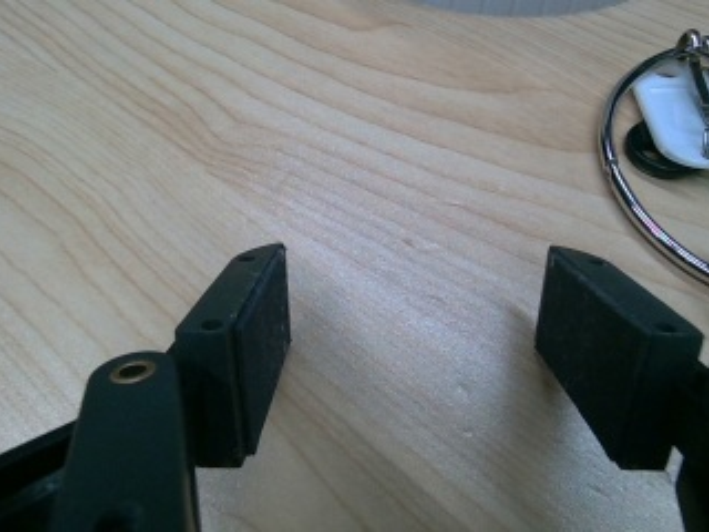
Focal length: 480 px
pixel x=546, y=462 distance from pixel x=286, y=300 (centimetres) = 6.2
range pixel x=202, y=116 to pixel x=701, y=466 (centimetres) = 14.1
nearest pick (pixel x=182, y=313, pixel x=701, y=466) = pixel x=701, y=466
